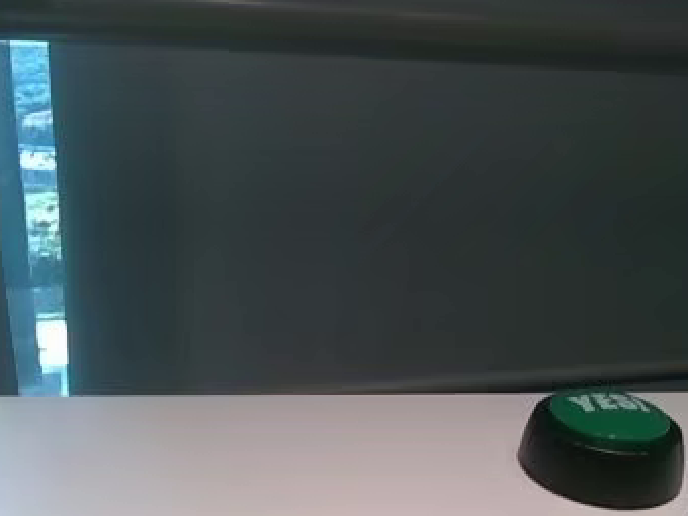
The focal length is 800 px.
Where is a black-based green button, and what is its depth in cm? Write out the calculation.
Position in the image: (597, 446)
Edge pixels: (525, 431), (682, 462)
Span in the image = sqrt((682 - 525)^2 + (462 - 431)^2) = 160 px
Real span: about 8.1 cm
Distance = focal length * real span / span in the image = 800 * 8.1 / 160 = 40.5 cm
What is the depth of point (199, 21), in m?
0.62
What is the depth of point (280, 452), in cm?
44.2
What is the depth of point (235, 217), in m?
0.93
